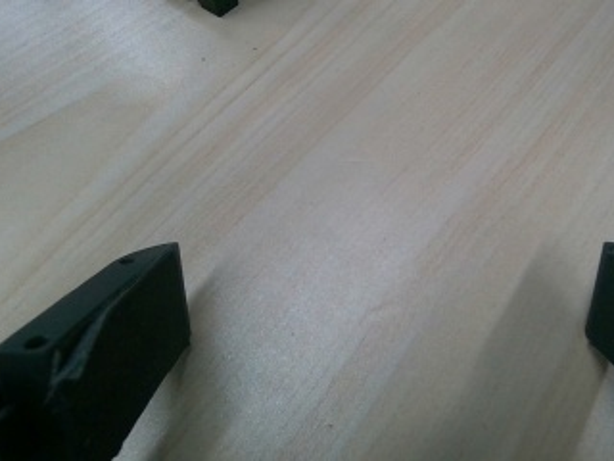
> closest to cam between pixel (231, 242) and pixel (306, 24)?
Pixel (231, 242).
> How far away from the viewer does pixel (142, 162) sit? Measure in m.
0.164 metres.
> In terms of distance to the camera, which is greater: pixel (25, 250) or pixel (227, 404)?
Pixel (25, 250).
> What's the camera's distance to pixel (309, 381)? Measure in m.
0.121 metres.
